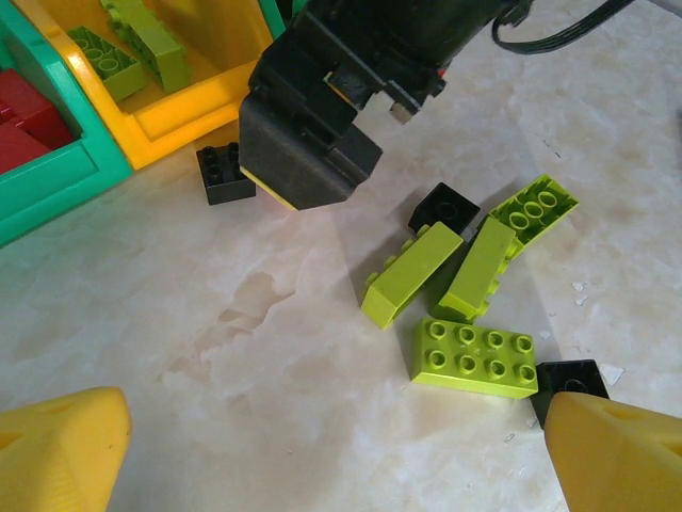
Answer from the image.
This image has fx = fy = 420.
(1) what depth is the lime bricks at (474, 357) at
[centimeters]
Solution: ~22.1 cm
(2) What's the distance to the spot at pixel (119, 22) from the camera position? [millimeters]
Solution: ~320 mm
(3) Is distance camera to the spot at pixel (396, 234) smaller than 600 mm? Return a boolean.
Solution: True
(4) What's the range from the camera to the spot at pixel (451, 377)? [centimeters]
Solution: ~21.5 cm
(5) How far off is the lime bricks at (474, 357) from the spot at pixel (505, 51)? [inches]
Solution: ~12.7 in
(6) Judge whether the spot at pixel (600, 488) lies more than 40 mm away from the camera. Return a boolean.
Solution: True
